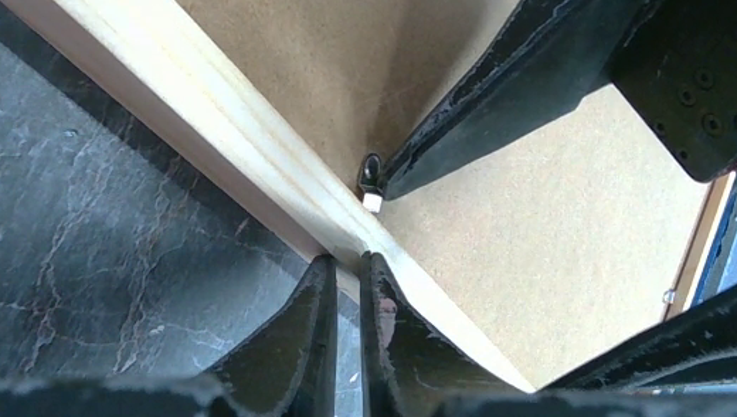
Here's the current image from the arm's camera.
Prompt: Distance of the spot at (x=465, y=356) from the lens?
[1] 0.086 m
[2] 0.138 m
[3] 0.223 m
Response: 1

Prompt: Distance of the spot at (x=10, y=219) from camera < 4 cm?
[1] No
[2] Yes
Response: 1

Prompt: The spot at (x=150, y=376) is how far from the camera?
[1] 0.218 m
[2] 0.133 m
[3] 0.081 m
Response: 2

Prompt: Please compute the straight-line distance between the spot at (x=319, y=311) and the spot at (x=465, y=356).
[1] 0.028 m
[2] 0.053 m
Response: 1

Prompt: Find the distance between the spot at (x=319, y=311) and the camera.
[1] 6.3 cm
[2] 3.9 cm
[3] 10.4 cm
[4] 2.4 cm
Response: 3

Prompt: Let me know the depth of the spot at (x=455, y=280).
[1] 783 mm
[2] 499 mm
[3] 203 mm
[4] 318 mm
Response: 3

